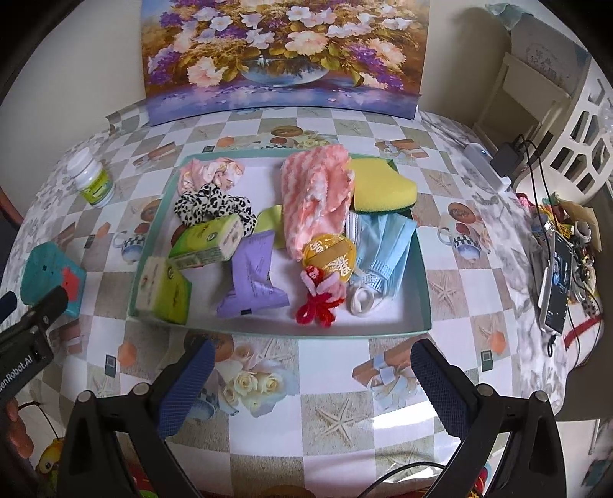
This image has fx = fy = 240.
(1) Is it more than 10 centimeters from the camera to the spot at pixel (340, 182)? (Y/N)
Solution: Y
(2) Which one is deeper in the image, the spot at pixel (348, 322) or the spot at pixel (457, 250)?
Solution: The spot at pixel (457, 250), I'd say.
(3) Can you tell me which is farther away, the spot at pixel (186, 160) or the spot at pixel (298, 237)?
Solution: Farther: the spot at pixel (186, 160)
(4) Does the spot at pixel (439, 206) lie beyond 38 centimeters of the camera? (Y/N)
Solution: N
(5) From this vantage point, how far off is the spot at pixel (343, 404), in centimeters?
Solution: Somewhere near 18.6 centimeters.
